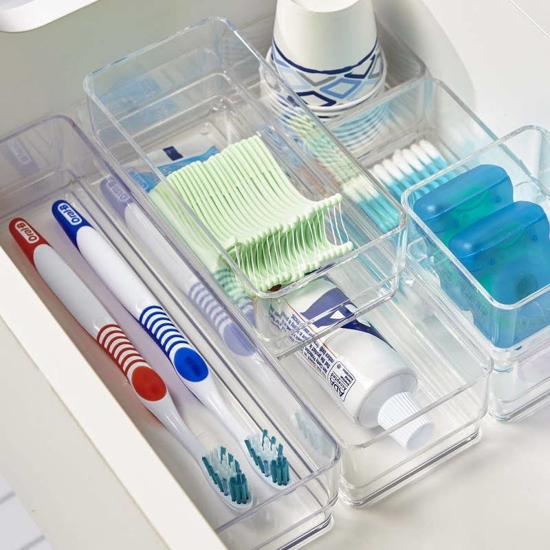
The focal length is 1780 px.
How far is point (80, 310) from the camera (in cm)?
79.4
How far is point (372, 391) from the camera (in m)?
0.76
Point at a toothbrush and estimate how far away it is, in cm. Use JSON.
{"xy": [129, 362], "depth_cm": 77.3}
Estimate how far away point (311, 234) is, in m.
0.79
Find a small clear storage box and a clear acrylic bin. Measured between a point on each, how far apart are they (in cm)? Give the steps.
Small clear storage box: pixel (411, 133), depth ≈ 86.9 cm
Clear acrylic bin: pixel (222, 114), depth ≈ 88.7 cm
Offset across the image ≈ 9.3 cm
Depth offset = 88.7 - 86.9 = 1.8 cm
Distance = sqrt(offset across the image^2 + depth offset^2) = sqrt(9.3^2 + 1.8^2) = 9.5 cm
